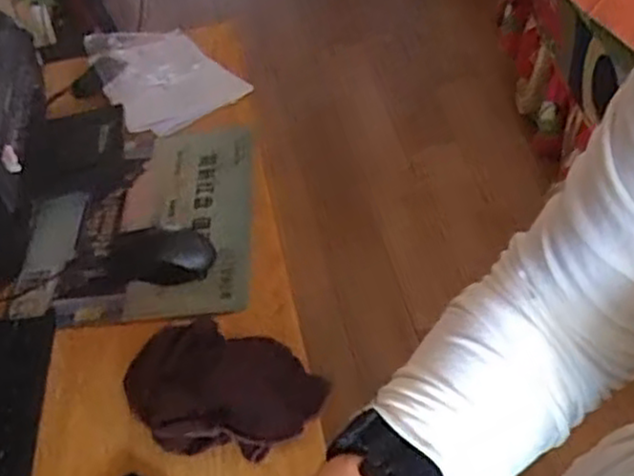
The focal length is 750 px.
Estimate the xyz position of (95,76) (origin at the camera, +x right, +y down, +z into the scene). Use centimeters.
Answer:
(-30.8, -22.4, 103.9)

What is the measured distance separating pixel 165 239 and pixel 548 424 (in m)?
0.515

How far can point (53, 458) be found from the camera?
613 millimetres

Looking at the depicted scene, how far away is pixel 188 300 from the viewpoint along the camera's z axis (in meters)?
0.746

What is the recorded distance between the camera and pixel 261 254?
31.49 inches

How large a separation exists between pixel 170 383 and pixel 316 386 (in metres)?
0.126

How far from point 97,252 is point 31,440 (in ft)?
0.773

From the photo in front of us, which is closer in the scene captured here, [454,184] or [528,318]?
[528,318]

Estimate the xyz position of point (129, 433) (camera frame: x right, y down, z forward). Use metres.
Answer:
(-0.162, 0.168, 0.643)

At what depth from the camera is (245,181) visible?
878 millimetres

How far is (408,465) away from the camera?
0.305 metres

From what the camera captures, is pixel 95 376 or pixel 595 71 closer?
pixel 95 376

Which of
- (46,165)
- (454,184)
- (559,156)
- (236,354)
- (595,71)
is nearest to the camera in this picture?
(236,354)

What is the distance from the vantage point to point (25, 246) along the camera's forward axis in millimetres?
833

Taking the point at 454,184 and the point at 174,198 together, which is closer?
the point at 174,198

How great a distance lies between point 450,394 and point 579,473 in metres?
0.136

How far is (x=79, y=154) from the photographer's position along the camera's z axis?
2.900 ft

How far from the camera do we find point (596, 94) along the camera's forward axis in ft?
5.313

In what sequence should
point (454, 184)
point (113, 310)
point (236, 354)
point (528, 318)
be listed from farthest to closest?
point (454, 184), point (113, 310), point (236, 354), point (528, 318)

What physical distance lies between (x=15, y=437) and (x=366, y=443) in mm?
442

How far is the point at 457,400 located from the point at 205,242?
510 mm

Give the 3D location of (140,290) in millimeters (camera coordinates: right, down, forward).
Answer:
(-179, 53, 759)

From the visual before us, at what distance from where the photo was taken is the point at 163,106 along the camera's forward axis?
106.0 centimetres
